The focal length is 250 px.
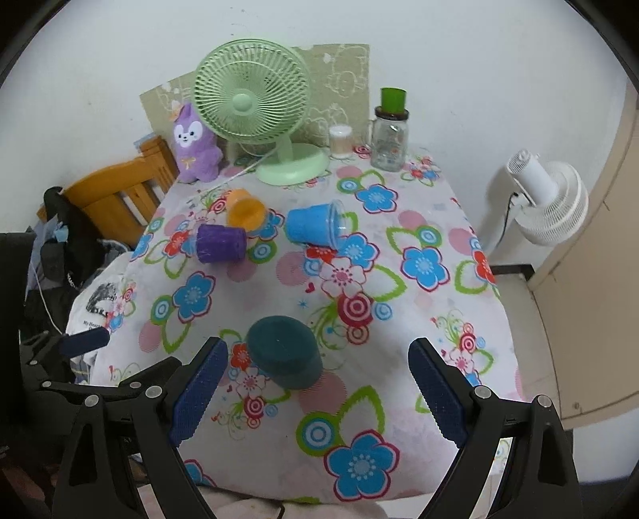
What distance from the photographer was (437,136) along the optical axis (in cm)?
55.9

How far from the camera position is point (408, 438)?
0.231 m

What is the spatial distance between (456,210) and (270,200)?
1.264 feet

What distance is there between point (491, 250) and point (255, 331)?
0.845 m

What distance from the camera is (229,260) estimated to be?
384mm

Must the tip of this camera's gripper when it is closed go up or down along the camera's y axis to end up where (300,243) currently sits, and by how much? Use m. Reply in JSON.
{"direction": "up", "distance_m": 0.087}

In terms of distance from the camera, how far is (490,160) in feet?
1.938

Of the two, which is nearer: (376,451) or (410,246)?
(376,451)

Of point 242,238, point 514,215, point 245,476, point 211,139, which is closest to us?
point 245,476

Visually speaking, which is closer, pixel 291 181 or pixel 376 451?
pixel 376 451

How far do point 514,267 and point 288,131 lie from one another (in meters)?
1.418

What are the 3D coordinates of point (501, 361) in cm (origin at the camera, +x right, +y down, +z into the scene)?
(26.4, 12.7, 26.2)

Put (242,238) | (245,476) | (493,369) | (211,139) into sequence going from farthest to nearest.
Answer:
(211,139) > (242,238) > (493,369) > (245,476)

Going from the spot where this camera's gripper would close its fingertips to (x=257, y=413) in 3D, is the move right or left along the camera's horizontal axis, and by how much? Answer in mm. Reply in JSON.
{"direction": "left", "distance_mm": 77}

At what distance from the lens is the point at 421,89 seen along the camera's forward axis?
17.88 inches

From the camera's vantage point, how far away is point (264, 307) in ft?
1.158

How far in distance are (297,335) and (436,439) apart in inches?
8.72

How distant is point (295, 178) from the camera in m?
0.512

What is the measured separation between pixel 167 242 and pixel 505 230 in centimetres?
94.5

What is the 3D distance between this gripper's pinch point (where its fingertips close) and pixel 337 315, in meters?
0.208

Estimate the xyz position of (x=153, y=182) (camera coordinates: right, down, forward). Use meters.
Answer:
(-0.559, -0.309, 0.662)

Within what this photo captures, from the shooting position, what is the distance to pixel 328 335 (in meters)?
0.321

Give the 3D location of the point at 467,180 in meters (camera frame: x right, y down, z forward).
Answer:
(0.499, -0.309, 0.669)

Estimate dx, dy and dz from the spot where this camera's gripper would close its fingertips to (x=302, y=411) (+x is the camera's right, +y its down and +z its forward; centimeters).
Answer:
(-1.9, 13.1, 13.7)

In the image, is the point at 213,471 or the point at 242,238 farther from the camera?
the point at 242,238

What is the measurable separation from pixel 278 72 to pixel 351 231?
29.7cm

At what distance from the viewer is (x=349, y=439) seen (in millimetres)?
241
